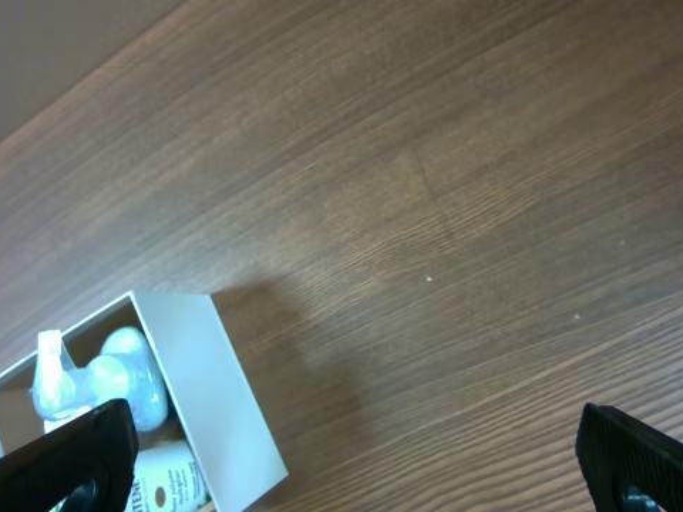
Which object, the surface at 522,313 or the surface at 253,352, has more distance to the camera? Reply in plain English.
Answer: The surface at 253,352 lies farther out.
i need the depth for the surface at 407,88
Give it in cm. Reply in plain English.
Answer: 41.9 cm, roughly.
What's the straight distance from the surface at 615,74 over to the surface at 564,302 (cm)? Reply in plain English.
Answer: About 19.2 cm.
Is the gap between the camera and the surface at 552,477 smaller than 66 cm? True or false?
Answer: True.
